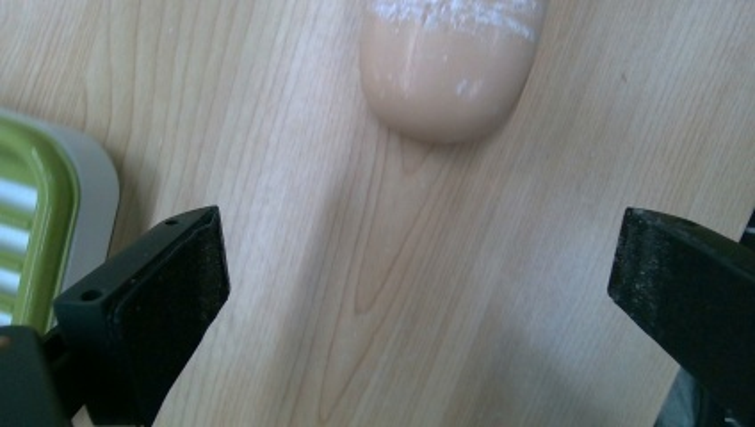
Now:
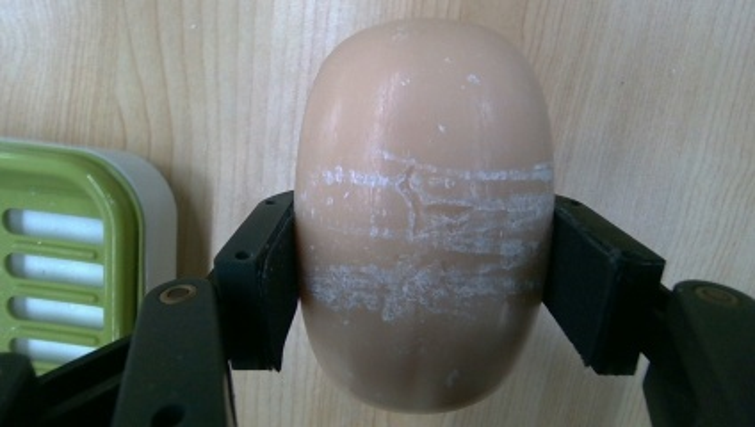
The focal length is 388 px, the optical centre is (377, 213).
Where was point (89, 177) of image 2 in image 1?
[34, 151]
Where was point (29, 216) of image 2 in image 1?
out of view
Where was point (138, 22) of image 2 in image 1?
[119, 16]
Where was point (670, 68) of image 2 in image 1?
[589, 152]
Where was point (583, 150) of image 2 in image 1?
[505, 209]
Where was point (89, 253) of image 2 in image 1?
[24, 221]
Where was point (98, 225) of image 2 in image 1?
[41, 196]
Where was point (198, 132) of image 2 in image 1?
[156, 127]
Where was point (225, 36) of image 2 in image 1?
[198, 45]
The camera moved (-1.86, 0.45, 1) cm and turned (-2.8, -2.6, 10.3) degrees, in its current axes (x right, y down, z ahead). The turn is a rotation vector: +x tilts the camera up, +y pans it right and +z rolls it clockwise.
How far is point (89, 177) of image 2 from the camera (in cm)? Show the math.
Match in image 1: (34, 151)
Lens distortion: small
Corrected for the turn = (34, 151) rotated by (2.8, 2.6, -10.3) degrees = (56, 193)
Parallax in x = 56 − 89 = -33 px
Pixels from centre = 56 − 377 = -321 px
Depth = (focal length × move right − pixels from centre × move ahead) ÷ parallax = (388 × (-1.86) − (-321) × 1) ÷ (-33) = (-721.68 − (-321)) ÷ (-33) = -400.68 ÷ (-33) = 12.1 cm
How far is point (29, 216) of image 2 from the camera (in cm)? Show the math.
Match in image 1: out of view, so can't triangulate
Estimated depth ≈ 14.6 cm
